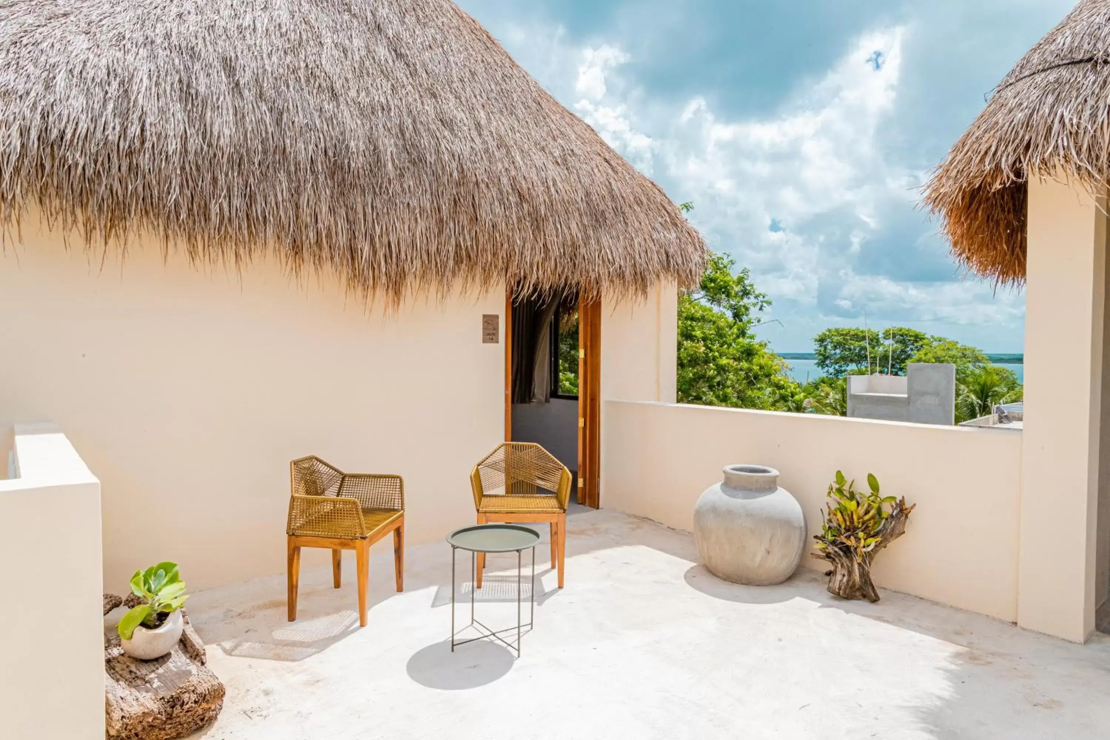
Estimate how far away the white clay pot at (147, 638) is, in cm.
229.9
